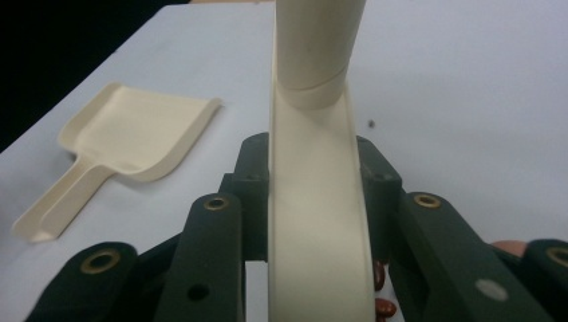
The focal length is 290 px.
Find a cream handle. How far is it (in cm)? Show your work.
Pixel: (46, 219)
Endpoints: (49, 188), (75, 214)
Span in pixels = √((75 − 49)² + (214 − 188)²) = 37 px
Real span ≈ 3.3 cm
Distance = focal length × real span / span in pixels = 290 × 3.3 / 37 = 25.9 cm
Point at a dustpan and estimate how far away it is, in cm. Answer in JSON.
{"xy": [130, 134], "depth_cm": 30.0}
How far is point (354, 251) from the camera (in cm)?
7.3
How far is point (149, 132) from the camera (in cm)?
29.3
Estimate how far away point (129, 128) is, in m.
0.308
